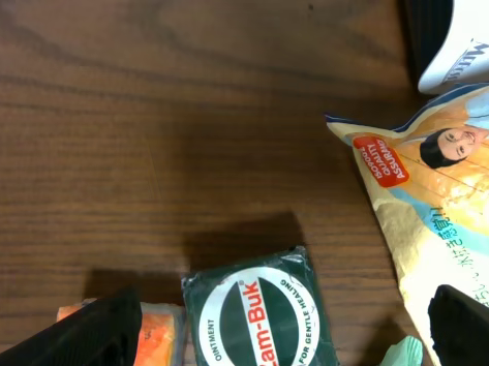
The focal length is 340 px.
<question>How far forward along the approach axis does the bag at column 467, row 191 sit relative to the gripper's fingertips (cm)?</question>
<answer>roughly 5.2 cm</answer>
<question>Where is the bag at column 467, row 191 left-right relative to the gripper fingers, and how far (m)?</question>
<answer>right by 0.077 m</answer>
